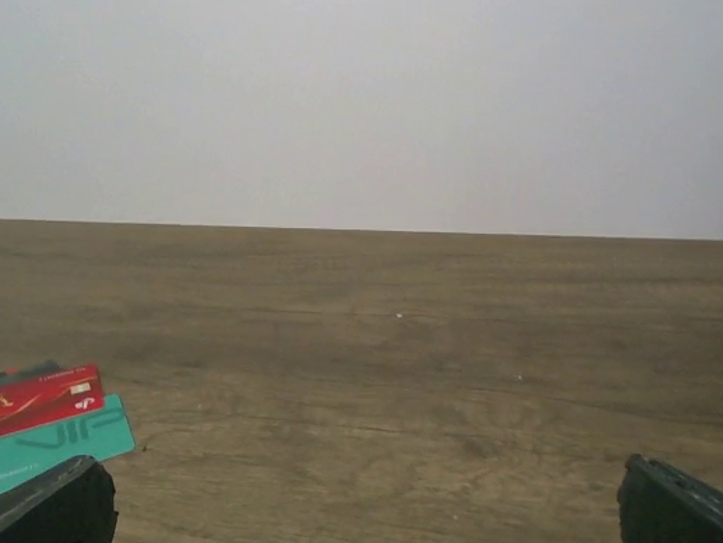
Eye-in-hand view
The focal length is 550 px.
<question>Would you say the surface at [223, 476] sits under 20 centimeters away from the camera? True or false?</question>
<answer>False.</answer>
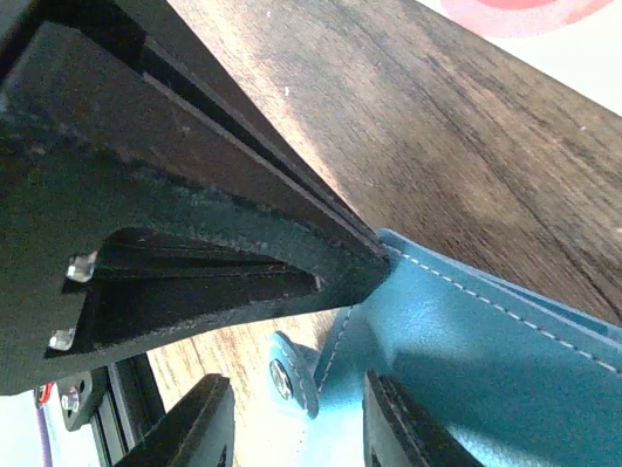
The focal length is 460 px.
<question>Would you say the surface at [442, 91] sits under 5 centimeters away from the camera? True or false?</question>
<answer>False.</answer>
